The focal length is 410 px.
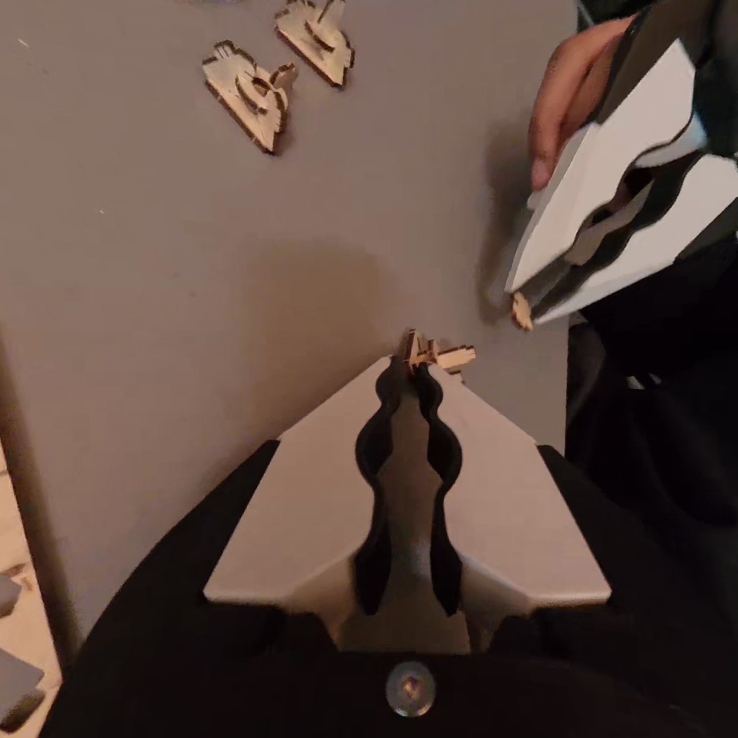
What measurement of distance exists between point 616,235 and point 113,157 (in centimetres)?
18.0

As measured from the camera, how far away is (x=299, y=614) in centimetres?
5.9

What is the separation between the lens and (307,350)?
0.147 meters

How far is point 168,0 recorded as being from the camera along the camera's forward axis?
162 millimetres

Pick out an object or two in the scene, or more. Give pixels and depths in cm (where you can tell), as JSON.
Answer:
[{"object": "small laser-cut wooden assembly", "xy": [432, 353]}, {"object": "grey table", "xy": [164, 211], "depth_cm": 13.6}]

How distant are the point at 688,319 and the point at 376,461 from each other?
37.2 cm

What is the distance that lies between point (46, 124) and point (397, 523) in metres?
0.152

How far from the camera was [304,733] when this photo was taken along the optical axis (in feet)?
0.144

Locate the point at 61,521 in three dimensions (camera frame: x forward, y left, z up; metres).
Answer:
(0.098, 0.067, -0.035)

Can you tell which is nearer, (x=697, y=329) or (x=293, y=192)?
(x=293, y=192)

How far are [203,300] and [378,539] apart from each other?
9.3 cm

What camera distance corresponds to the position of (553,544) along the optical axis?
6.6 centimetres

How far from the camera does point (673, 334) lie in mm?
348

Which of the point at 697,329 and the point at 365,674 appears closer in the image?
the point at 365,674

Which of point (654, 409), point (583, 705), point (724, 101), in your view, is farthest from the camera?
point (654, 409)

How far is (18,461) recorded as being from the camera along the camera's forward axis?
9.8 centimetres

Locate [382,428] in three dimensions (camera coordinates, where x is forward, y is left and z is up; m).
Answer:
(0.104, -0.004, -0.016)

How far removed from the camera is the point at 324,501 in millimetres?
80
